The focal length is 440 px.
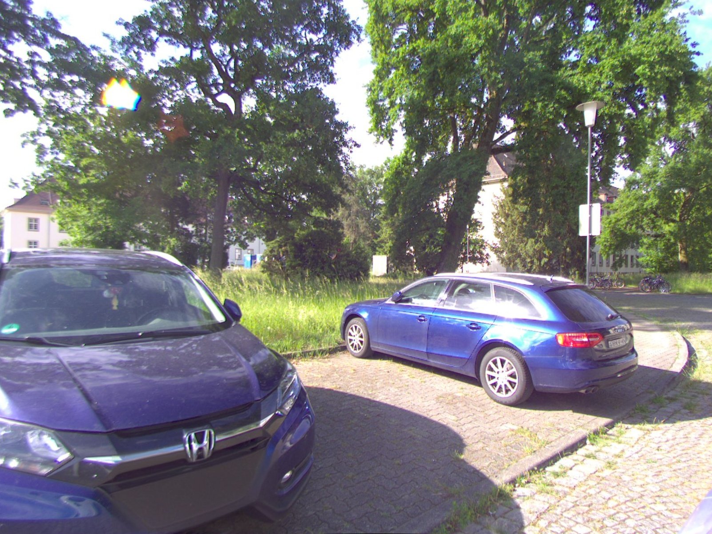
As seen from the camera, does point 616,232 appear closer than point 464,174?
No

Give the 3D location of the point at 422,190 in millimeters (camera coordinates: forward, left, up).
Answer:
(21753, -3325, 3653)

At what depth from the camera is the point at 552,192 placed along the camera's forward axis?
63.4ft

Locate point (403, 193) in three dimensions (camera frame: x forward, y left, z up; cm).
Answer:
(2595, -285, 416)

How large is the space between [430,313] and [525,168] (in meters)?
16.3

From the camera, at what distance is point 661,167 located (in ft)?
149

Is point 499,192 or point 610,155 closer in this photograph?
point 610,155

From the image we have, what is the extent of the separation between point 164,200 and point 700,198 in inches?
2034

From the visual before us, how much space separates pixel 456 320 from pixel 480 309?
1.21ft

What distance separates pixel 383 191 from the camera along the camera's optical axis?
95.1 ft

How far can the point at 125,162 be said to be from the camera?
64.6 ft

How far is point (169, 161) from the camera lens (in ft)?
69.7

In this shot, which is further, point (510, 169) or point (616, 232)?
point (616, 232)

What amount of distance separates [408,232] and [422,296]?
1578 cm

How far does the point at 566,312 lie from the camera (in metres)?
4.70

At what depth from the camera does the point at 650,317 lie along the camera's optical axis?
13.2m

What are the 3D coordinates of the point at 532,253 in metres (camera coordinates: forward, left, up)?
(38.37, -15.68, 1.14)

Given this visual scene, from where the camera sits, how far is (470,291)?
5.98m

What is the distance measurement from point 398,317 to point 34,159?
162 feet

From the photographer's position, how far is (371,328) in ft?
22.7

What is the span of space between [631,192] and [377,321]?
5162 centimetres

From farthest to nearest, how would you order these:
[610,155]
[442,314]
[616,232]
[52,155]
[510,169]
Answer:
1. [616,232]
2. [52,155]
3. [610,155]
4. [510,169]
5. [442,314]

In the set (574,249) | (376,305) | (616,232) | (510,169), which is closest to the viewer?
(376,305)
